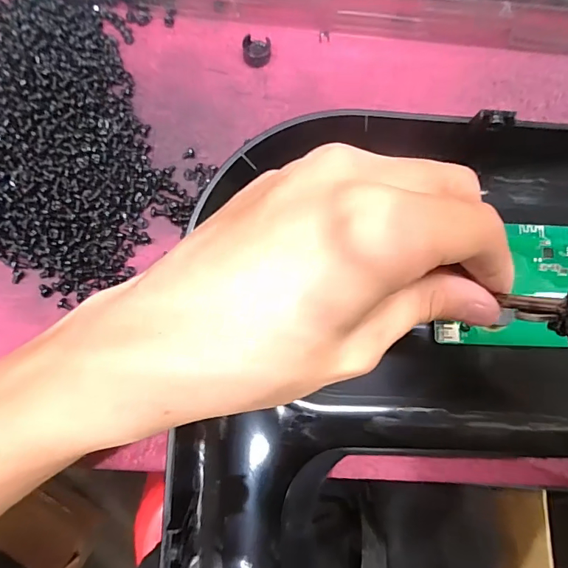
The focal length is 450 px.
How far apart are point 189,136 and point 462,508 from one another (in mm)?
379

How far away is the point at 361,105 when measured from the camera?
0.24 meters

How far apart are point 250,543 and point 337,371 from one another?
0.10m

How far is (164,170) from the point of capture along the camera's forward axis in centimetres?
22.1

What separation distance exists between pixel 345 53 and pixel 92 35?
0.13 metres

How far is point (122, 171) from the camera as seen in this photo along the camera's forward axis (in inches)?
8.47

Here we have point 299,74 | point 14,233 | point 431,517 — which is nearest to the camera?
point 14,233

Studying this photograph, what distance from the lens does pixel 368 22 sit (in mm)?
244

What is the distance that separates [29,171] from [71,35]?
75 millimetres

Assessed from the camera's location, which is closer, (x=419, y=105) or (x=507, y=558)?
(x=419, y=105)

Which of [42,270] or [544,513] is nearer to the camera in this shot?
[42,270]

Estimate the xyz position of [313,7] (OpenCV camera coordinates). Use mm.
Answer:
(16, -149, 242)

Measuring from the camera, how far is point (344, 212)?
108 mm

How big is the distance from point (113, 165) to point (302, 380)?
0.15m

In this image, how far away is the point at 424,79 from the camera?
0.24 metres

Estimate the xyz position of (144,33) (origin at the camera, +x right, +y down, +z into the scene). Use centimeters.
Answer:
(-7.4, -13.2, 23.6)

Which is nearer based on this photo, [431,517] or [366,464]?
[366,464]

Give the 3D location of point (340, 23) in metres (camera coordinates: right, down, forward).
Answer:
(0.030, -0.140, 0.241)

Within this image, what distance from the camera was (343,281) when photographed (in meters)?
0.11

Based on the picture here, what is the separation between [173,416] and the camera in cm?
12.8

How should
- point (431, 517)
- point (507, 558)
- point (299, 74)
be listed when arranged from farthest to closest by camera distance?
1. point (507, 558)
2. point (431, 517)
3. point (299, 74)

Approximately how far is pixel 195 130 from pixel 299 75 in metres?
0.06

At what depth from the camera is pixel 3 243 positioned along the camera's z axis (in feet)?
0.68
